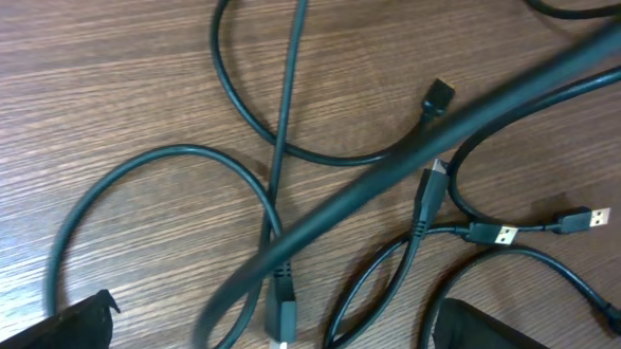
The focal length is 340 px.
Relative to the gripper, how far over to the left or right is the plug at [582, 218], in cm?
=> 19.2 right
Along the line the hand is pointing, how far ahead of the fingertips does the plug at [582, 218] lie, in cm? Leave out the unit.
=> 11.8
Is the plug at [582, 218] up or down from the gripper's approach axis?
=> down
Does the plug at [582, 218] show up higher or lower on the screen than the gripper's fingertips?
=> higher
